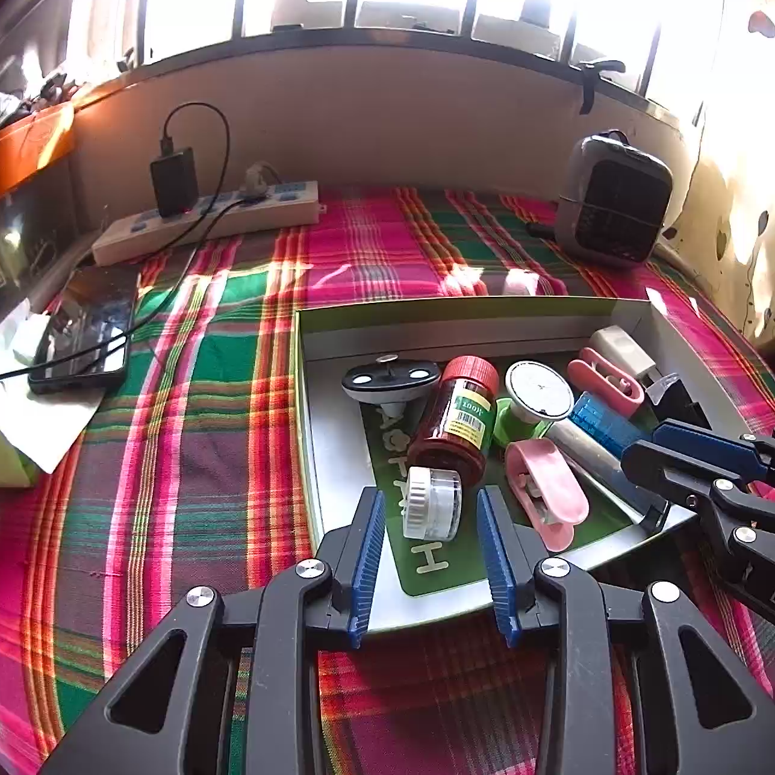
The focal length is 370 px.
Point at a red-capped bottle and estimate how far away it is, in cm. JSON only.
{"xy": [453, 433], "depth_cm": 13.9}
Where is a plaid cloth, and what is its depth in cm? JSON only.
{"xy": [179, 488], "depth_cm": 14.0}
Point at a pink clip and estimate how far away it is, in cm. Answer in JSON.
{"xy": [554, 501], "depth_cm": 13.1}
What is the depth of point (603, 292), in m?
0.303
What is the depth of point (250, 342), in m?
0.201
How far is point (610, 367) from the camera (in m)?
0.201
